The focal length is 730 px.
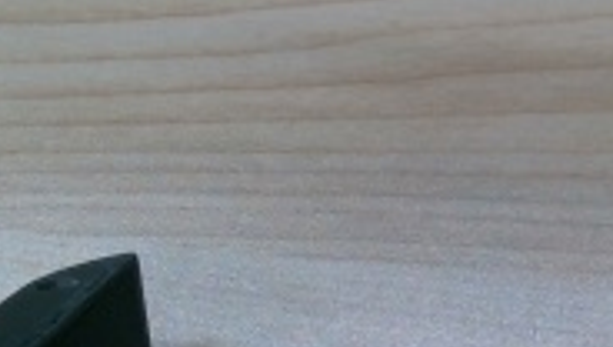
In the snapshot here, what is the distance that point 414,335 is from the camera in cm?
10.0

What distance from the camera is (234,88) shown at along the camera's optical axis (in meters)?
0.128

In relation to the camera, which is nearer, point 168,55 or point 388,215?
point 388,215

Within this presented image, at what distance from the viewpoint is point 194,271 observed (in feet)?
0.365

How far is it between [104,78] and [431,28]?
57 mm

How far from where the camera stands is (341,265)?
0.354 ft

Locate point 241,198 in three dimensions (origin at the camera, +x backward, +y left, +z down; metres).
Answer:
(-0.117, 0.010, 0.004)

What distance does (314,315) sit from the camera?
0.343 feet

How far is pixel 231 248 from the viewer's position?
4.43 inches

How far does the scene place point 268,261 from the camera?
110 millimetres

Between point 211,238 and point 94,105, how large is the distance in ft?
0.111

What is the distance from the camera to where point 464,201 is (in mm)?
110

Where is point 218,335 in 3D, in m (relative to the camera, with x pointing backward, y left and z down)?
(-0.105, 0.012, 0.023)

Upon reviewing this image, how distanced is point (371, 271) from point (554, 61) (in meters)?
0.049

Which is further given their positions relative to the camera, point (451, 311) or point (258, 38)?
point (258, 38)

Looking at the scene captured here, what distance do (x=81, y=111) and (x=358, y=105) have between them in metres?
0.046

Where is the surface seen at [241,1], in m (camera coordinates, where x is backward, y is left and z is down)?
(-0.138, 0.011, -0.031)

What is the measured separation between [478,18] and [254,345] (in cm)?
6.8

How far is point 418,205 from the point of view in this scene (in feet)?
0.364

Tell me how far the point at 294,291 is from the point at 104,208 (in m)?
0.034

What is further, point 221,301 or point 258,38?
point 258,38
